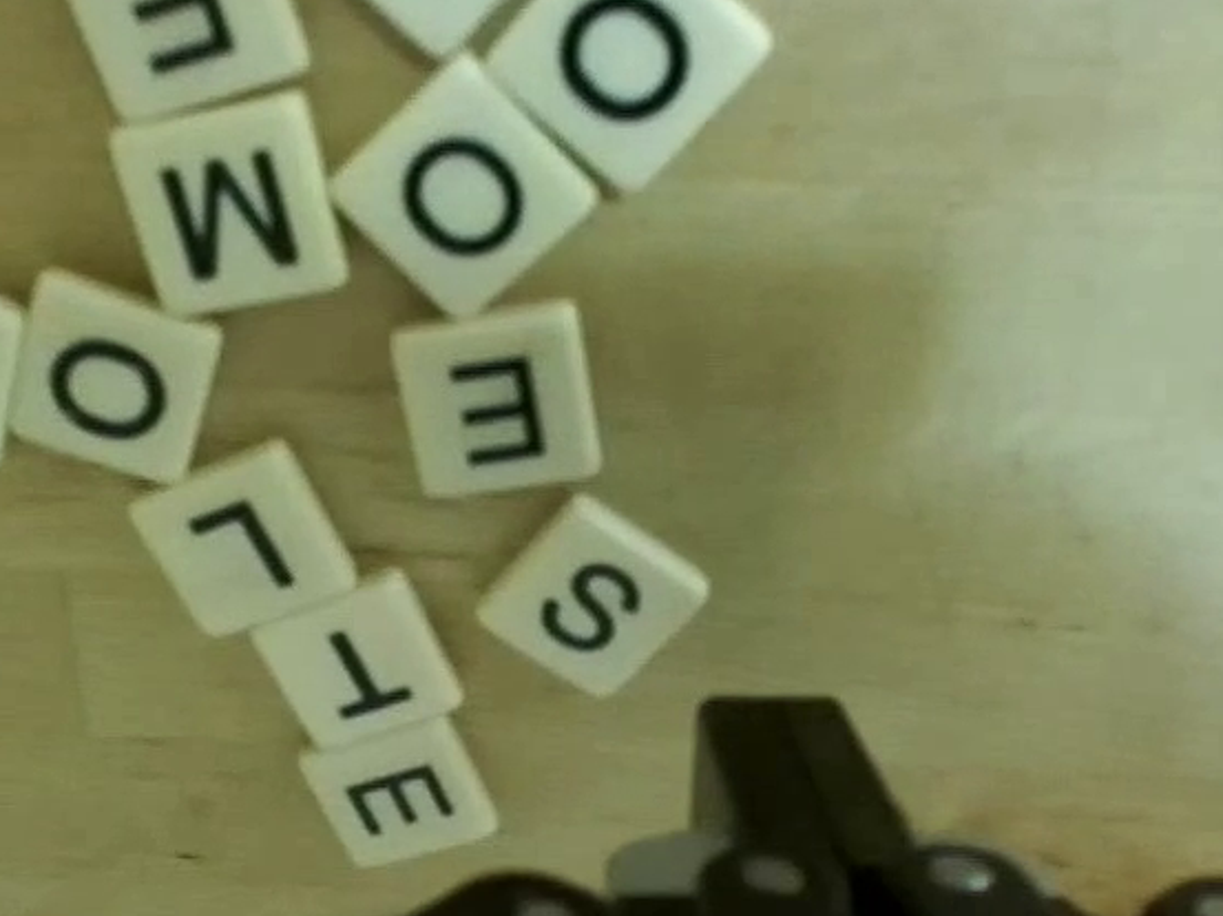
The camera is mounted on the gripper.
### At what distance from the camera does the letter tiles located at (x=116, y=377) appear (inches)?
6 inches

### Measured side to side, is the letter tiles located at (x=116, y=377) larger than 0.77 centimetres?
yes

